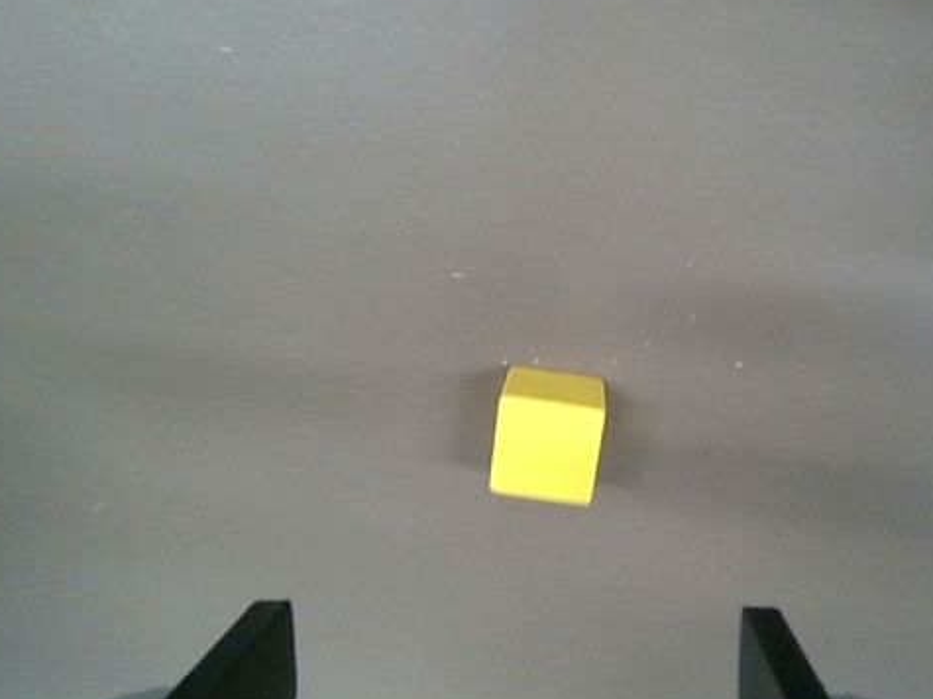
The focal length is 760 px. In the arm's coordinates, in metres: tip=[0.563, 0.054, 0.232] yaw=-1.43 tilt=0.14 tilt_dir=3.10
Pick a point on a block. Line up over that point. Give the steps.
Block: pixel (550, 419)
Where the gripper would land: (560, 347)
Error right in the picture ≈ -0.003 m
Error up in the picture ≈ -0.023 m
Picture right, in the arm's axes = (cos(yaw), sin(yaw)) = (cos(-1.43), sin(-1.43)) = (0.140, -0.990)
Picture up, in the arm's axes = (-sin(yaw), cos(yaw)) = (0.990, 0.140)
Move = error right · picture right + error up · picture up = -0.003 · (0.140, -0.990) + (-0.023) · (0.990, 0.140) = (-0.023, 0.000) m
Target = tip + move = (0.563, 0.054) + (-0.023, 0.000) = (0.540, 0.054) m
Length of the move = √((-0.023)² + 0.000²) = 0.023 m
Lined up already (within 0.02 m)? 0.023 ≥ 0.02, so no
